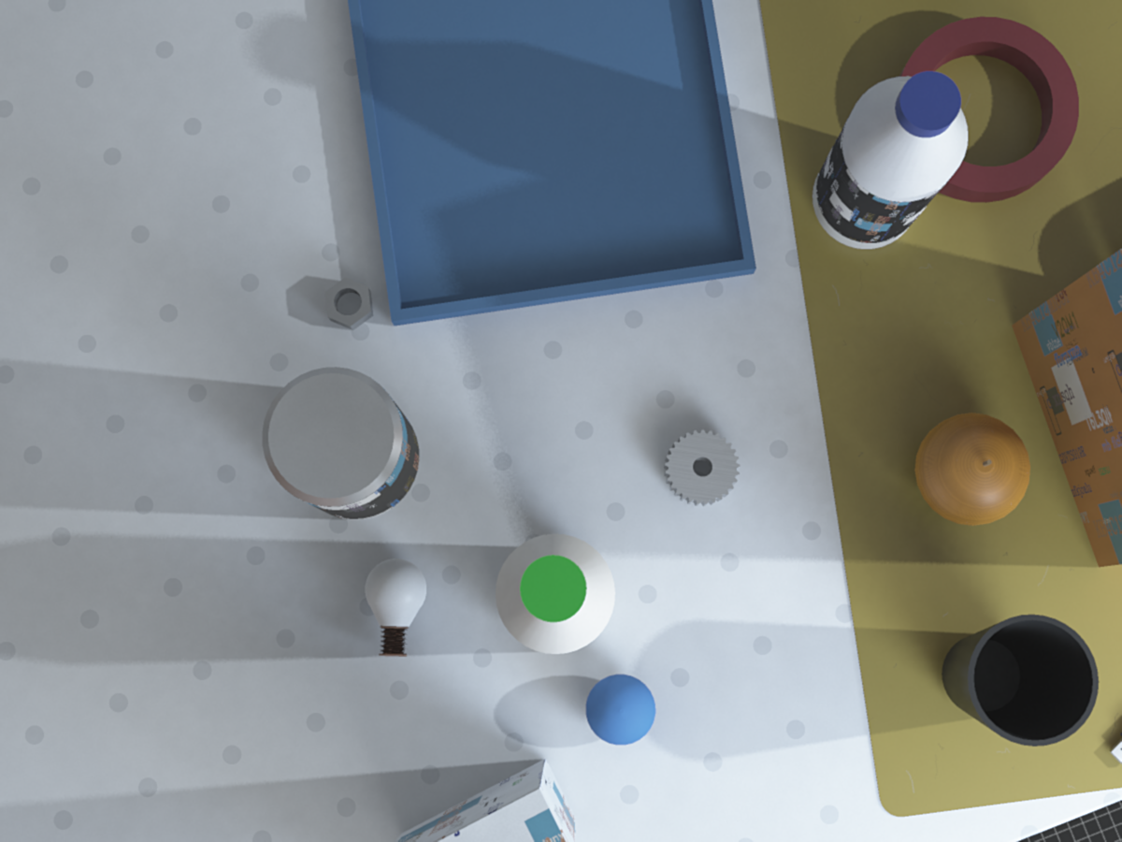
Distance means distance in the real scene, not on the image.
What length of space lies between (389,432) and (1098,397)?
0.38 meters

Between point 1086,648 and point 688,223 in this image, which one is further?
point 688,223

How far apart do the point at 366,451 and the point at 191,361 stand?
174 mm

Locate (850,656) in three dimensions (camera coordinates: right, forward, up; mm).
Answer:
(167, 981, -136)

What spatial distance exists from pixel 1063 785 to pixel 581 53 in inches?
20.22

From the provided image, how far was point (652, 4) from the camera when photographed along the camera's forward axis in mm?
1028

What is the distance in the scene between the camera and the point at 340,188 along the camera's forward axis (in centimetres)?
101.7

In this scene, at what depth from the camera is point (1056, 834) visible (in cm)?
189.3

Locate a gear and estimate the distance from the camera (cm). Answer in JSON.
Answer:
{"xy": [709, 454], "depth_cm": 97.8}

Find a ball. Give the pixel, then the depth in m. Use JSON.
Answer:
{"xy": [620, 709], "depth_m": 0.939}

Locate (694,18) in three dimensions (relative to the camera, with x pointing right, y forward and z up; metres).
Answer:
(0.081, 1.026, 0.244)

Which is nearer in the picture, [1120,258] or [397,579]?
[1120,258]

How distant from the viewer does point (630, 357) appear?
1004 mm

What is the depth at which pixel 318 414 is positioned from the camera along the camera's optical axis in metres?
0.89

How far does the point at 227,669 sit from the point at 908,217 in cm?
46.6

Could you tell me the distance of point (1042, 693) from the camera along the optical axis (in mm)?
935

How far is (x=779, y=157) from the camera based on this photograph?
1.02 m

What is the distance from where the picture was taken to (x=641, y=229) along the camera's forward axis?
101.0cm

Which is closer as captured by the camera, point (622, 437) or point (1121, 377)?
point (1121, 377)
